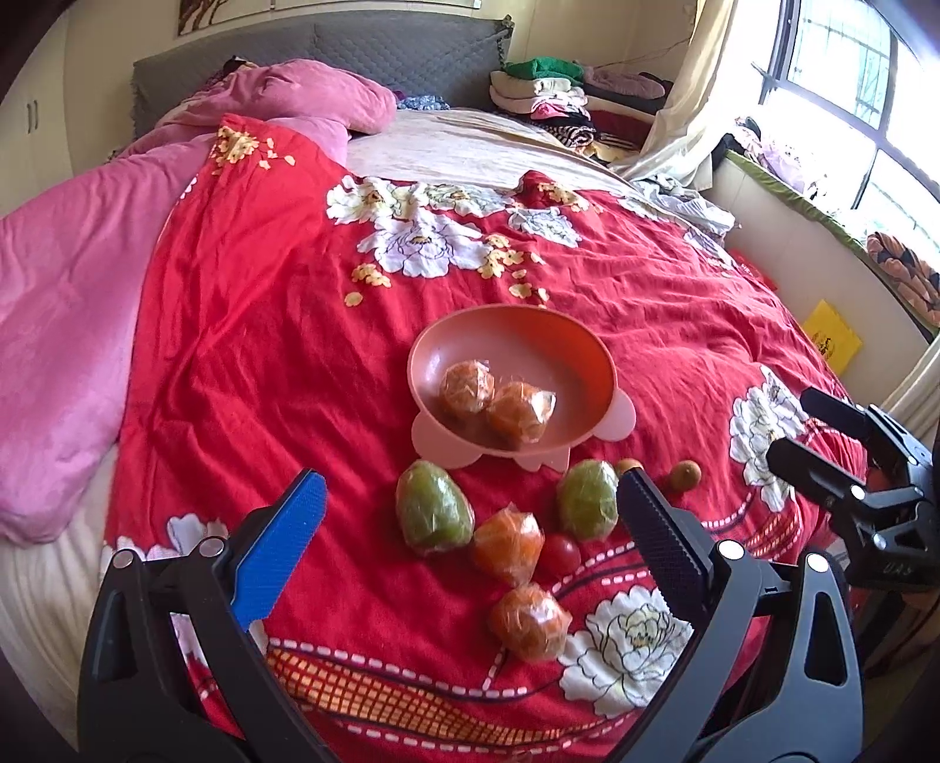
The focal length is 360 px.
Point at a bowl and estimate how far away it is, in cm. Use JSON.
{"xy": [543, 348], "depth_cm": 29.8}
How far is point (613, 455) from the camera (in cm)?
24.3
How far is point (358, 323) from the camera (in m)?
0.287
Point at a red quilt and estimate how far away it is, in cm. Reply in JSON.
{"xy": [295, 279], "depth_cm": 32.4}
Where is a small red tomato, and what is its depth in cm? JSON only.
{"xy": [559, 560], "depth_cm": 18.4}
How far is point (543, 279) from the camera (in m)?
0.357
